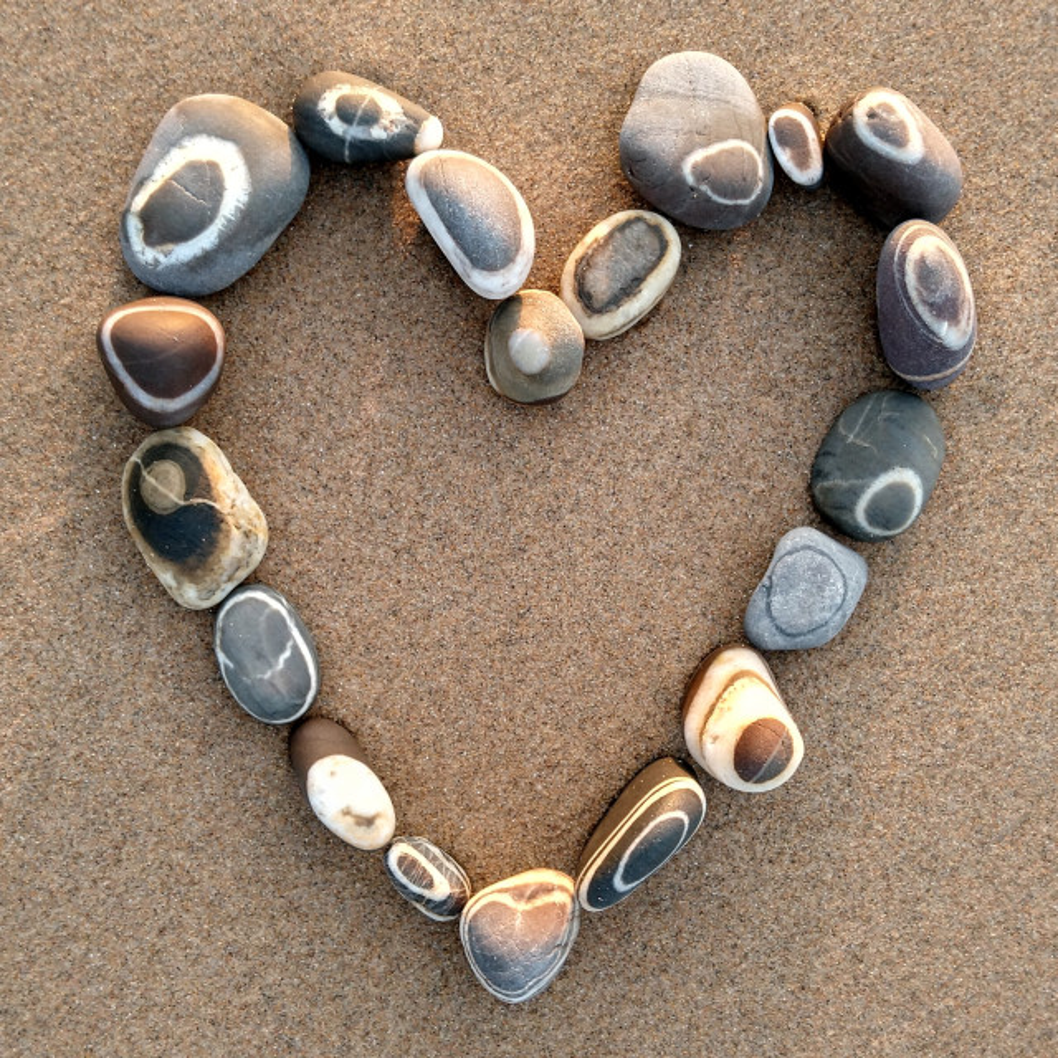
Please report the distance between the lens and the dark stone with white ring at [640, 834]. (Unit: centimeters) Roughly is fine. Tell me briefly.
Roughly 37 cm.
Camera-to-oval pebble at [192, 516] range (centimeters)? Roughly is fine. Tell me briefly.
Maybe 36 cm.
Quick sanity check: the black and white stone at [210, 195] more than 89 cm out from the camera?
no
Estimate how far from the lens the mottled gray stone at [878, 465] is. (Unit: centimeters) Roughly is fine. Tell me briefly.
Somewhere near 38 cm.
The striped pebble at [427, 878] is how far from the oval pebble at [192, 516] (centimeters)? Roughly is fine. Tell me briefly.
I get 12 cm.
